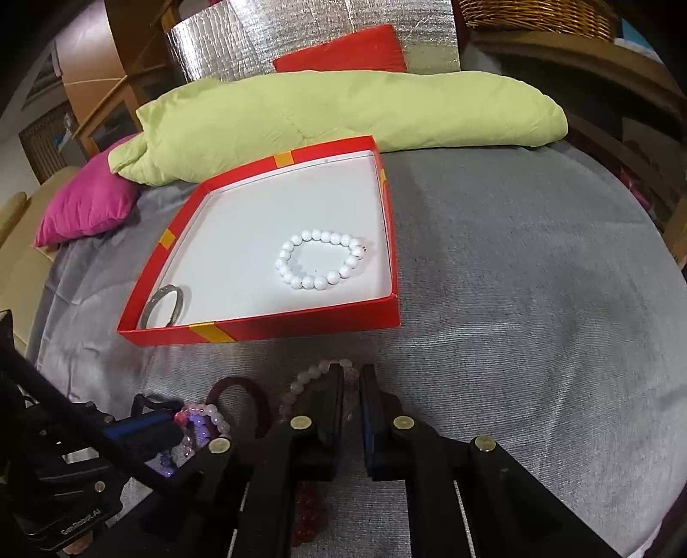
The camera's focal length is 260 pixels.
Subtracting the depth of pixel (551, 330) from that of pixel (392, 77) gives 5.7 inches.
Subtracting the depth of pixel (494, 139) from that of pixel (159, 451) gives -6.6 inches.
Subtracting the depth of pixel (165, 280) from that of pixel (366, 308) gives -4.2 inches.
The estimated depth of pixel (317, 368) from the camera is 6.0 inches.
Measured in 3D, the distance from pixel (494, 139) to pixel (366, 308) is 13.2 inches.
